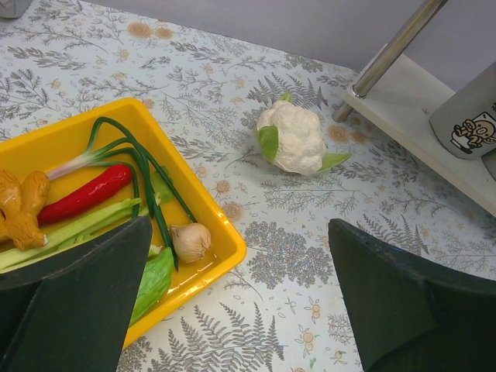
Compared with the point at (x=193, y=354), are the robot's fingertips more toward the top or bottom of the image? Top
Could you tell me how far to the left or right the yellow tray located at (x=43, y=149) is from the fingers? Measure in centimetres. left by 22.3
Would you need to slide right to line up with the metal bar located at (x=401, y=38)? Yes
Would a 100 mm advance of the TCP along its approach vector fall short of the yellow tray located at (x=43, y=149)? Yes
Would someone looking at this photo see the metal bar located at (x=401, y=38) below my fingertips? No
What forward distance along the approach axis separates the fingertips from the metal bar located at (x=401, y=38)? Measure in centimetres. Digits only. 32.6
